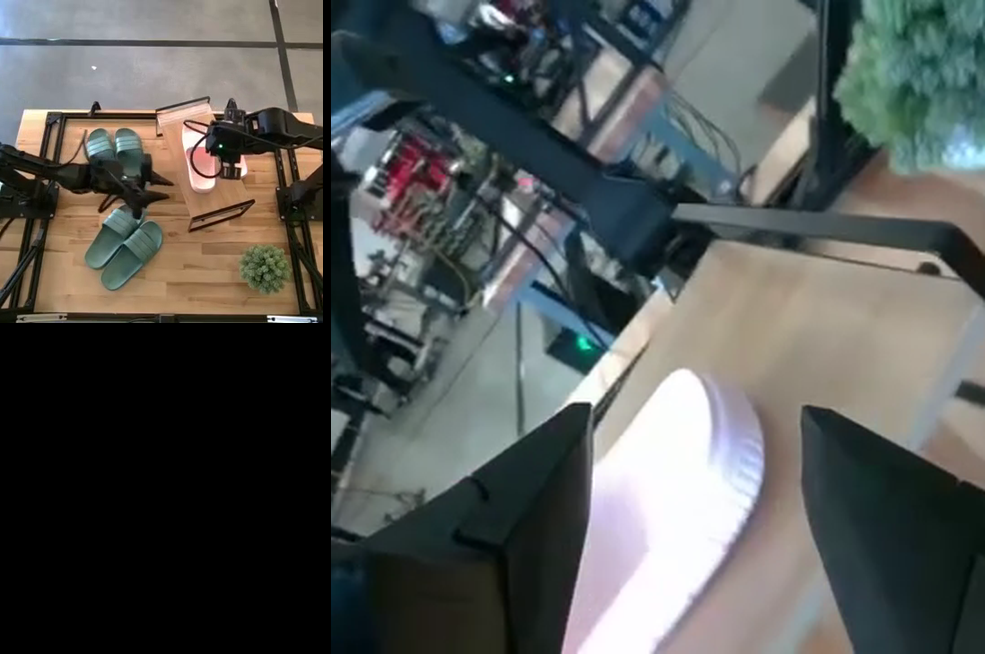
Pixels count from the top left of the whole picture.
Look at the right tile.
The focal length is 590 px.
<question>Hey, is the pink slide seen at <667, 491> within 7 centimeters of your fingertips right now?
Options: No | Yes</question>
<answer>No</answer>
